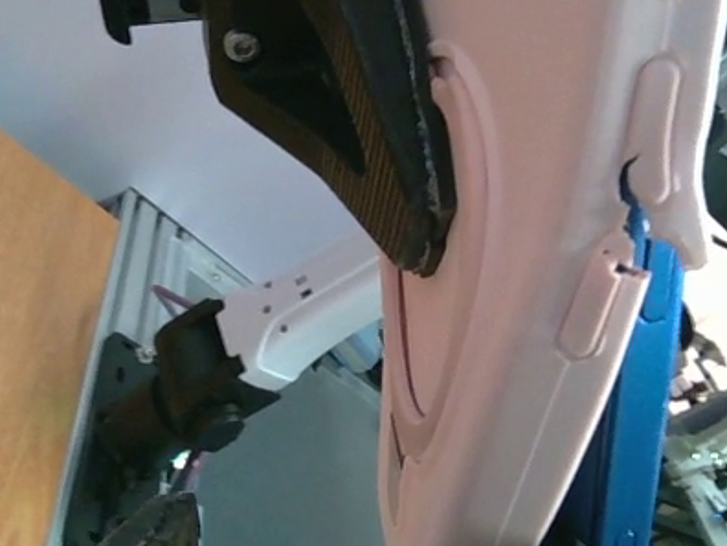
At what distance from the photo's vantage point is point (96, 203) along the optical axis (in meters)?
0.703

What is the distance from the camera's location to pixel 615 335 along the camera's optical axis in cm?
6.9

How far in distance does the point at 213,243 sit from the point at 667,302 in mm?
795

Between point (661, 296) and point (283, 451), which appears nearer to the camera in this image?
point (661, 296)

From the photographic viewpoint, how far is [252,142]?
75.5 cm

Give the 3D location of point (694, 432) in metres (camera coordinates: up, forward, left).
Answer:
(-0.690, 3.132, -1.429)

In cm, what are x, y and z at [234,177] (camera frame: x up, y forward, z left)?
(10.4, 78.2, 14.2)

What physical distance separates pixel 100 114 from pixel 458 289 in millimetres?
693

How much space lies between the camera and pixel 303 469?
29.49 inches

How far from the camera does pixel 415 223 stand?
0.309 ft

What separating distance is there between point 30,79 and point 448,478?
707 millimetres

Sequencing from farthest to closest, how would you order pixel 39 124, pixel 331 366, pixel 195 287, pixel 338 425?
pixel 331 366, pixel 338 425, pixel 195 287, pixel 39 124

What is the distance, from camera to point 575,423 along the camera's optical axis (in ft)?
0.238

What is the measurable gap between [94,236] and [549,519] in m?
0.660

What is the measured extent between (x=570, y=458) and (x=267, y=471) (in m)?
0.654

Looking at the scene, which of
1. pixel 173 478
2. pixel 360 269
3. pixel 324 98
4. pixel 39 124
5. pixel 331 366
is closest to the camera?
pixel 324 98

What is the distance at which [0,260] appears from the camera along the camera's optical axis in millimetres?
555

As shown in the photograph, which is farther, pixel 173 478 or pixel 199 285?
pixel 199 285

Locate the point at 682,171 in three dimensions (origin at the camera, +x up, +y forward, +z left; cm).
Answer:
(0.9, 6.3, -2.8)

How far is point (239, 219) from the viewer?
2.696ft

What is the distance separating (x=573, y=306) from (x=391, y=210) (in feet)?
0.118

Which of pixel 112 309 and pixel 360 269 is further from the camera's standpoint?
pixel 112 309

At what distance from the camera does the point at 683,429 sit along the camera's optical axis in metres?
3.161
